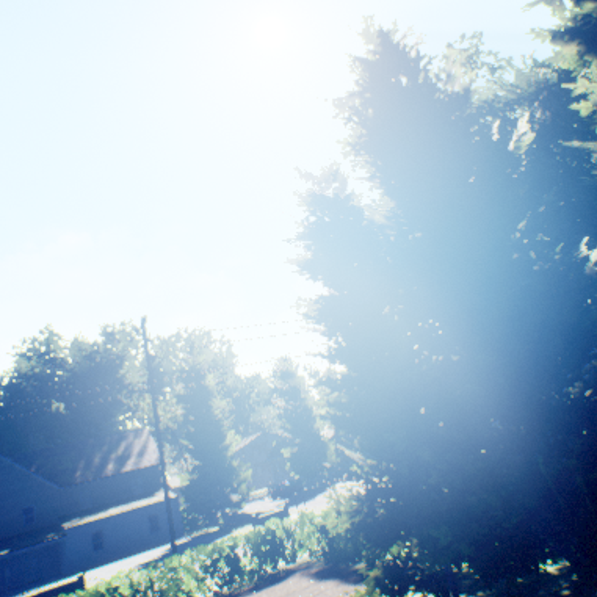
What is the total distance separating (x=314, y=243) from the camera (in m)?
15.0

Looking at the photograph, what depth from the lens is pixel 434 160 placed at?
35.5 feet

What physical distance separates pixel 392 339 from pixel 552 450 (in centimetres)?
491

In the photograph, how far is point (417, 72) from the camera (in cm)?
1167

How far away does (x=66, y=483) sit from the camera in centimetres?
5214

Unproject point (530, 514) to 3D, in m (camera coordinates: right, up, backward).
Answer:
(3.81, -3.45, -9.11)

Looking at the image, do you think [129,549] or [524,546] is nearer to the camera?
[524,546]

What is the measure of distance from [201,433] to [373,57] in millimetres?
42185

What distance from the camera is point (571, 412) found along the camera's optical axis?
36.0 feet

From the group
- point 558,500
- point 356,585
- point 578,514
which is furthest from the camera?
point 356,585

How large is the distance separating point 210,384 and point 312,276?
128 ft

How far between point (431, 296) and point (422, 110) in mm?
4248

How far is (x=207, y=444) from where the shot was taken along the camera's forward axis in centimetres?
4971

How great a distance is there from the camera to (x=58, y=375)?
7139 cm

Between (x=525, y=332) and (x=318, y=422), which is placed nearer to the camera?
(x=525, y=332)

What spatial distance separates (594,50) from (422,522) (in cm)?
1137

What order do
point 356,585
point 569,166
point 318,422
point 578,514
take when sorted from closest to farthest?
point 578,514, point 356,585, point 569,166, point 318,422

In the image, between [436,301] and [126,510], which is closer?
[436,301]

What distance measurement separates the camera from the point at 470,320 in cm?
1007

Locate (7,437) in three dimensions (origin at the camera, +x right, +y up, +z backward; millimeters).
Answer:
(-35348, -16284, -62966)

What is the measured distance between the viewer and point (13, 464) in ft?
165

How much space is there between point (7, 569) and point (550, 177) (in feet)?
164

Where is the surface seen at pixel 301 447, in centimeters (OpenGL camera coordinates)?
(25, -1784, -6634)
